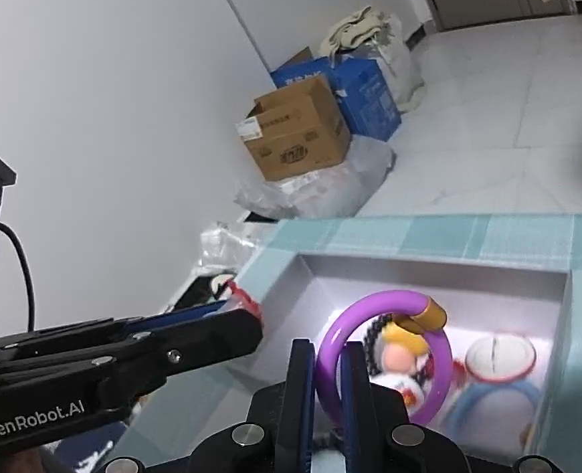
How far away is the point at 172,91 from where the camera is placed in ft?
3.587

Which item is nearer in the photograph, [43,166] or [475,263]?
[475,263]

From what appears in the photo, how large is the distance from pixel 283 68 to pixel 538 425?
1384mm

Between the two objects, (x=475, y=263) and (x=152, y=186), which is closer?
(x=475, y=263)

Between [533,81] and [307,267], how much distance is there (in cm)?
145.1

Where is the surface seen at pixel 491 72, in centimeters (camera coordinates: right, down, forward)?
(82.1, -69.4, 147.8)

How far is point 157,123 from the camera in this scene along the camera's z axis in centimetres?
107.1

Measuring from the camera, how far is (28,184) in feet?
2.719

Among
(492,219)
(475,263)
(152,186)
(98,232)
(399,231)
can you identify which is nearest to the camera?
(475,263)

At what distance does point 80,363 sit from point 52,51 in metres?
1.024

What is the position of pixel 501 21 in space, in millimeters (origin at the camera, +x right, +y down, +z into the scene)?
(1195, -1275, 1939)

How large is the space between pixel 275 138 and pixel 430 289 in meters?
0.986

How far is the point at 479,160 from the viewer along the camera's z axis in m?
1.078

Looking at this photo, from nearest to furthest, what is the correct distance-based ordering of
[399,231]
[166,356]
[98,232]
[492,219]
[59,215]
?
[166,356], [492,219], [399,231], [59,215], [98,232]

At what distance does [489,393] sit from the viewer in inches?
7.59

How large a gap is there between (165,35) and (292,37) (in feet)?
1.818

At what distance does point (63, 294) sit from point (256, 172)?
712mm

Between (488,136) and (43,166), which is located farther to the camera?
(488,136)

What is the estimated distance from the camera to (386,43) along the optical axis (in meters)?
1.365

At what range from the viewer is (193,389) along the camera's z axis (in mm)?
319

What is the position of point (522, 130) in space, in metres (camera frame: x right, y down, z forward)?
(0.695, -0.328, 1.082)

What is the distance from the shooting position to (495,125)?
1172 millimetres

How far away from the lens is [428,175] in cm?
114.2
